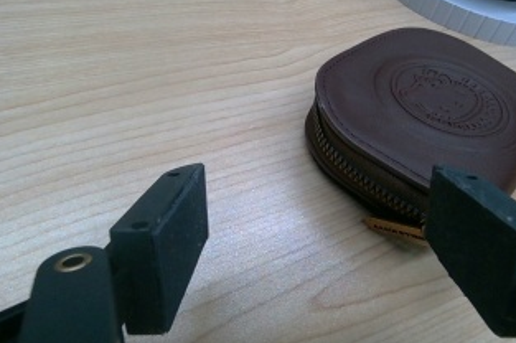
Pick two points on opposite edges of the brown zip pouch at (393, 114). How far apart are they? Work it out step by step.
Physical span ≈ 7.3 cm
Endpoints: (324, 66), (486, 179)
Span in the image = sqrt((486 - 324)^2 + (179 - 66)^2) = 198 px
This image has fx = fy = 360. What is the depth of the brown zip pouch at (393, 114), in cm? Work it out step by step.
Distance from the camera = focal length * physical span / span in the image = 360 * 7.3 / 198 = 13.3 cm
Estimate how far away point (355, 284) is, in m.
0.12
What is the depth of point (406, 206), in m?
0.12
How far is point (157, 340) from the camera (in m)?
0.11
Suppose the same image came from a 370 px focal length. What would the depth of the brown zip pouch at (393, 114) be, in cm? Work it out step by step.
Distance from the camera = focal length * physical span / span in the image = 370 * 7.3 / 198 = 13.6 cm
